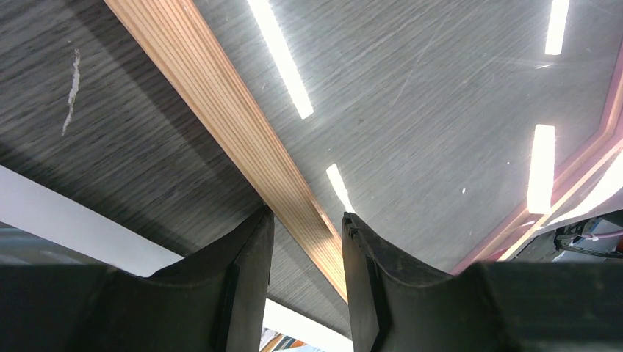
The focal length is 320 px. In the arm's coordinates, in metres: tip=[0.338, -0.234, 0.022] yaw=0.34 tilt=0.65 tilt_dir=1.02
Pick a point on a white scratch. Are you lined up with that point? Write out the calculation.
White scratch: pixel (76, 61)
Going straight down, the gripper lands at: (304, 215)
Error right in the image ≈ -0.070 m
Error up in the image ≈ 0.072 m
Image right, in the arm's axes = (cos(yaw), sin(yaw)) = (cos(0.34), sin(0.34)) = (0.943, 0.333)
Image up, in the arm's axes = (-sin(yaw), cos(yaw)) = (-0.333, 0.943)
Move = error right × image right + error up × image up = -0.070 × (0.943, 0.333) + 0.072 × (-0.333, 0.943) = (-0.090, 0.045) m
Goal = tip + move = (0.338, -0.234) + (-0.090, 0.045) = (0.248, -0.189) m
Distance to move = √((-0.090)² + 0.045²) = 0.101 m
Lined up (within 0.02 m)? 0.101 ≥ 0.02, so no
